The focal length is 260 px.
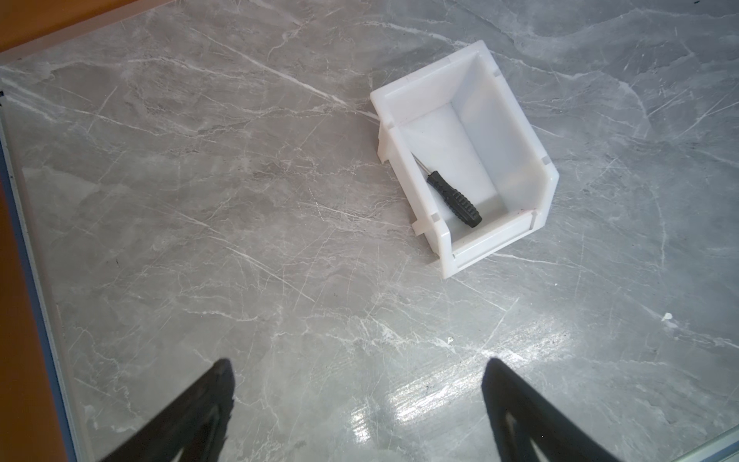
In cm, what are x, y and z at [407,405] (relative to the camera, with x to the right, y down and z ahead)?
(4.7, 18.1, 27.9)

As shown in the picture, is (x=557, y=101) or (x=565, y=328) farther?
(x=557, y=101)

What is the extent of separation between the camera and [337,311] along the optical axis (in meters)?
0.293

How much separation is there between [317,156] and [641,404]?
442 mm

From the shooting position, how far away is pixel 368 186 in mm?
310

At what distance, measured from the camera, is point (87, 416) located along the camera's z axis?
0.918ft

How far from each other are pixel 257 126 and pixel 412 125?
7.53 inches

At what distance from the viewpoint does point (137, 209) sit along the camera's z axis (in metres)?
0.308

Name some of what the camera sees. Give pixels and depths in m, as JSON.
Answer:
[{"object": "bin", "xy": [492, 240], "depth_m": 0.259}]

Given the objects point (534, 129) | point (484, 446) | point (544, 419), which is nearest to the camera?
point (544, 419)

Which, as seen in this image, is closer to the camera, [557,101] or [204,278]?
[204,278]

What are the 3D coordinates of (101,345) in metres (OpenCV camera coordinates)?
(-0.293, 0.124, 0.289)

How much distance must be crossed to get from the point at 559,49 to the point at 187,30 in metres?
0.481

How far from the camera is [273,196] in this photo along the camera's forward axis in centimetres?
31.0

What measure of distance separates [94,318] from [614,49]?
0.698m

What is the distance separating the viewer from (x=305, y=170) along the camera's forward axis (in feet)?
1.029

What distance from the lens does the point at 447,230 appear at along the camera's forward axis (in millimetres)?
229

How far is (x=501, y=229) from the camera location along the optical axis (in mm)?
258
